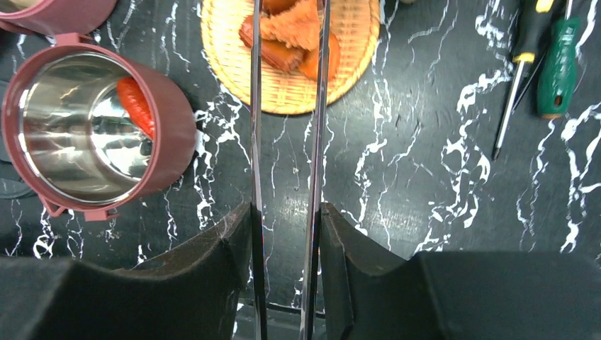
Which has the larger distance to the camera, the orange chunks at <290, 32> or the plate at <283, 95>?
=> the plate
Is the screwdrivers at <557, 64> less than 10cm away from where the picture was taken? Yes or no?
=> no
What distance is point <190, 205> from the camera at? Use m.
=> 0.362m
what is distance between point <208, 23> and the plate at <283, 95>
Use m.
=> 0.107m
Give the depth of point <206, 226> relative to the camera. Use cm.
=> 36.3cm
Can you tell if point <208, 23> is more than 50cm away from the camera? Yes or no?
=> no
